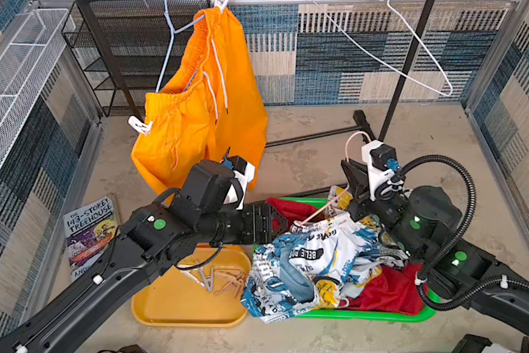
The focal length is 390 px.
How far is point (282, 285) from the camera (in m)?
0.708
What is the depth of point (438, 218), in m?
0.522
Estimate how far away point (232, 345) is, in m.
0.804
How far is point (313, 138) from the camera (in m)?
1.148
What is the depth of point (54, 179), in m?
1.047
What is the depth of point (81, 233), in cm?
94.2
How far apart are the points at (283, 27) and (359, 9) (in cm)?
20.3
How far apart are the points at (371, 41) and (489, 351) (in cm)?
78.0
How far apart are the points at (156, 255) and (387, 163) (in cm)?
34.9
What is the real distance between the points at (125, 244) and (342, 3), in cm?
80.4
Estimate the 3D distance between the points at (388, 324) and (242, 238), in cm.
41.6
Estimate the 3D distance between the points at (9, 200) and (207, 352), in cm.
53.8
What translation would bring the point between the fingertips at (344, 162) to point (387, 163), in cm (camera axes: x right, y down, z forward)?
3.9, -0.3, -13.8
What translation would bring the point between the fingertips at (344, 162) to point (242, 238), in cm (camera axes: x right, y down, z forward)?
-18.1, 12.0, -8.5
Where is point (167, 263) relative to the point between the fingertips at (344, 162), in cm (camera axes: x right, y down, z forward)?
-27.3, 12.7, -20.0
